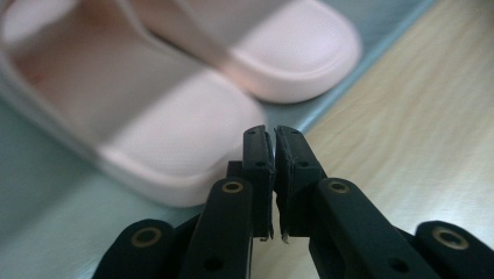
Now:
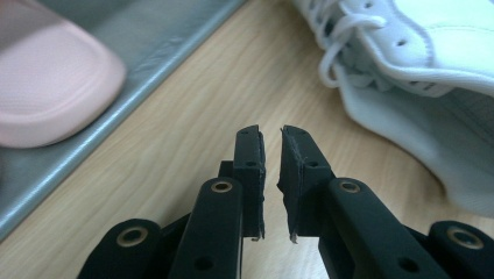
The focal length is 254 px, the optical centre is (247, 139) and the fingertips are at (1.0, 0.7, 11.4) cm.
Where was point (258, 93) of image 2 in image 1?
[485, 75]
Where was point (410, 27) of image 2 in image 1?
out of view
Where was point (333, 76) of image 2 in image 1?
out of view
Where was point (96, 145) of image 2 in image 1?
[327, 110]
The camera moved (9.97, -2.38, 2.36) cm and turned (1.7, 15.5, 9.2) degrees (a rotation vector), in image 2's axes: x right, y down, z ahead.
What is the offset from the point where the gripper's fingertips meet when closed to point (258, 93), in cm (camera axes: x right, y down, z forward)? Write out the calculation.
In image 1: (485, 75)
Lens distortion: small
Corrected for the turn = (485, 75) rotated by (-1.7, -15.5, -9.2) degrees = (369, 68)
Disparity in x = 369 - 258 = 111 px
Pixels from centre = 369 - 247 = 122 px
Depth = (focal length * move right - pixels from centre * move ahead) / disparity = (254 * 9.97 - 122 * 2.36) / 111 = (2532.38 - 287.92) / 111 = 2244.46 / 111 = 20.2 cm
Right of the camera = (x - centre x) * depth / focal length = (258 - 247) * 20.2 / 254 = 0.9 cm
Down from the camera = (y - centre y) * depth / focal length = (93 - 139) * 20.2 / 254 = -3.7 cm
From the fingertips = (right, down, depth) - fingertips = (0.9, -3.7, 20.2) - (1.0, 0.7, 11.4) = (-0.1, -4.4, 8.8) cm
Is that point where the fingertips would close? no
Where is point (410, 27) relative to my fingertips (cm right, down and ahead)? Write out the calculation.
In image 1: out of view, so can't triangulate
Depth by eye ~ 12.1 cm
Right of the camera = (x - centre x) * depth / focal length = (410 - 247) * 12.1 / 254 = 7.8 cm
Down from the camera = (y - centre y) * depth / focal length = (27 - 139) * 12.1 / 254 = -5.3 cm
From the fingertips = (right, down, depth) - fingertips = (7.8, -5.3, 12.1) - (1.0, 0.7, 11.4) = (6.8, -6.0, 0.7) cm
Is that point where the fingertips would close? no
